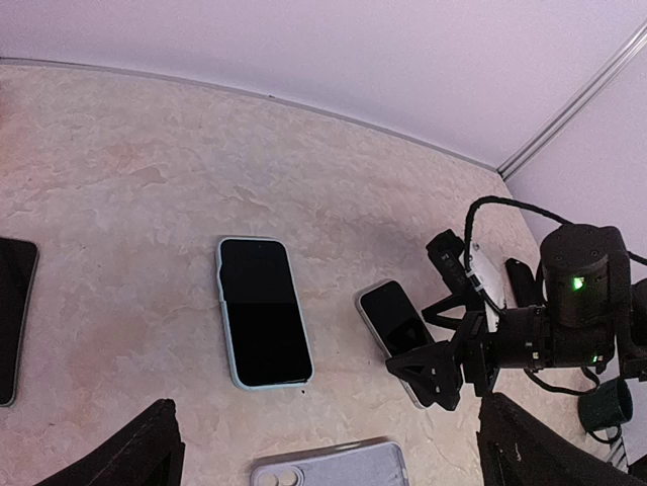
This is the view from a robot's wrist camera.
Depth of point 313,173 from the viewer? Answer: ~47.8 cm
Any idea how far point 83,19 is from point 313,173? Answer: ~40.8 cm
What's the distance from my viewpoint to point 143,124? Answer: ~38.6 cm
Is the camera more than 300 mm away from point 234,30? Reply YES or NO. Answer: YES
